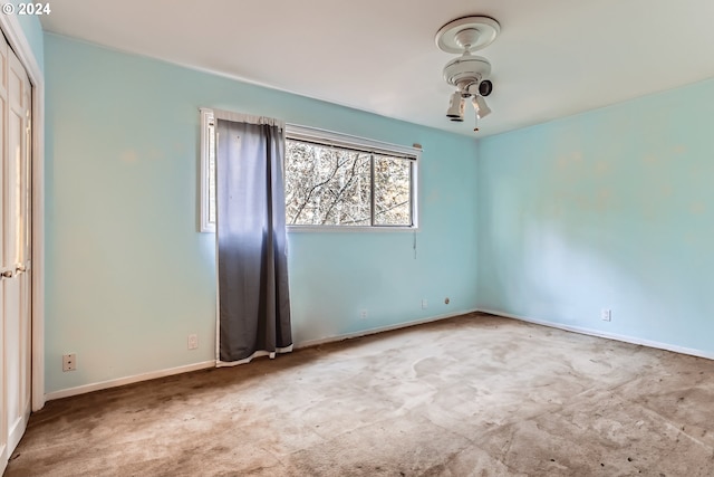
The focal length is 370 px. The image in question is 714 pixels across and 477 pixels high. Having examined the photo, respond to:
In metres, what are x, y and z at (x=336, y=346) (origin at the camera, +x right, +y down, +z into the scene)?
(-0.21, 1.08, 3.70)

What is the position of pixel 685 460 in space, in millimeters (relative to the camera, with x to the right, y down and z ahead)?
(1606, 1085, 1820)

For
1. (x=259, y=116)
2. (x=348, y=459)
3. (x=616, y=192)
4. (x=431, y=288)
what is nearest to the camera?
(x=348, y=459)

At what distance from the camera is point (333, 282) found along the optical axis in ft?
12.7

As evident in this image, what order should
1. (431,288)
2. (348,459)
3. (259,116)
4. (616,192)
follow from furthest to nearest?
(431,288)
(616,192)
(259,116)
(348,459)

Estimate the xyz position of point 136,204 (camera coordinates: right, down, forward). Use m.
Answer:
(-1.65, -0.25, 2.79)

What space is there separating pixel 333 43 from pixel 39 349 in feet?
9.10

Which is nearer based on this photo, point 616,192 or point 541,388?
point 541,388

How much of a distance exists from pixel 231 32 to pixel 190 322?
2190 mm

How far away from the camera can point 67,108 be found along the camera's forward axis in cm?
254

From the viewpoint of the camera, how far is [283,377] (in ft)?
9.55

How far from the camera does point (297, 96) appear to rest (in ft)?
11.8

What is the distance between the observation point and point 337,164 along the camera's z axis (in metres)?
4.01

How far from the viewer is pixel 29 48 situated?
2.03 meters

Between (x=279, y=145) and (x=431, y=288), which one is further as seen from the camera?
(x=431, y=288)

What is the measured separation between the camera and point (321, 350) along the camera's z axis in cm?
359

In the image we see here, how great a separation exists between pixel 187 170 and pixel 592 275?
13.9ft

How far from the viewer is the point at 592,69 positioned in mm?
3031

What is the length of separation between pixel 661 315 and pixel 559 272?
1041 millimetres

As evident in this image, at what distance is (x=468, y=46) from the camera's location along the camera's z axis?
2545 mm

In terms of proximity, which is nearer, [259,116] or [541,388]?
[541,388]

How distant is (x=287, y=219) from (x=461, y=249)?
263 centimetres

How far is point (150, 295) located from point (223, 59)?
1900mm
